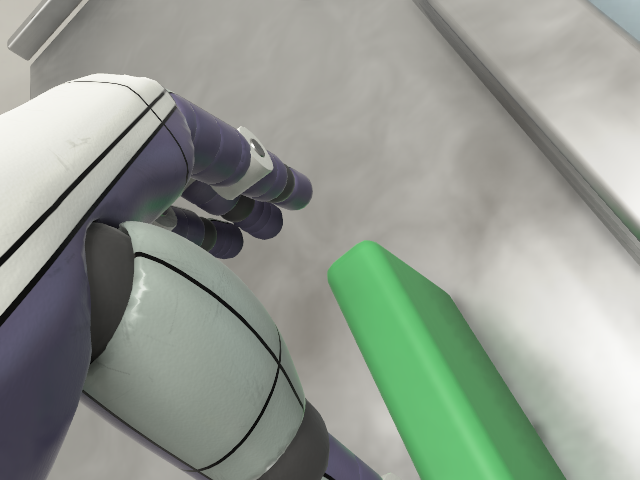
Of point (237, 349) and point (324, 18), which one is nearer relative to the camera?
point (237, 349)

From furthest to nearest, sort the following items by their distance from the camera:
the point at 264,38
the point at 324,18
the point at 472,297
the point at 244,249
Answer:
the point at 264,38 > the point at 324,18 > the point at 244,249 > the point at 472,297

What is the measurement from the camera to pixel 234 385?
0.285 feet

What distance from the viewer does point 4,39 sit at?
1670 millimetres

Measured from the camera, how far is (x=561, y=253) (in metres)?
0.291

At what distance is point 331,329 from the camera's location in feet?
1.174

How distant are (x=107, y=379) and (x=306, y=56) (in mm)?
431

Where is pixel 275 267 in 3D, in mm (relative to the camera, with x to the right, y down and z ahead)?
(-31, 19, 406)

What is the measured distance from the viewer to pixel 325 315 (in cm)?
36.5

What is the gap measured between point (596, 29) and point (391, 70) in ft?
0.606

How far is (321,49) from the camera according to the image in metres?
0.467

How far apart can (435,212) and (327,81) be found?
16.1 centimetres

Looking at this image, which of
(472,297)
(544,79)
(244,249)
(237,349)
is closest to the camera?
(237,349)

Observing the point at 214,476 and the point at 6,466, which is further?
the point at 214,476

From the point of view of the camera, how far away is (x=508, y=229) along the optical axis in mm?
313

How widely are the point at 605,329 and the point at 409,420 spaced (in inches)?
4.61

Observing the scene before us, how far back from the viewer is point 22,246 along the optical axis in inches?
2.62

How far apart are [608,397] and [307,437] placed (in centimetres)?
20.5

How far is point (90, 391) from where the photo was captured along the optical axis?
8.1 cm

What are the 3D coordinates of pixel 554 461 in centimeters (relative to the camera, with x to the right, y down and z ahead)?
(10.2, 9.6, 25.0)

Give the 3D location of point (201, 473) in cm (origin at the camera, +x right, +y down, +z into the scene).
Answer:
(-1.9, 3.8, 9.3)

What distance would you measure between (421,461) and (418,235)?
0.545ft

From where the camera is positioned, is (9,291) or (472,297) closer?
(9,291)
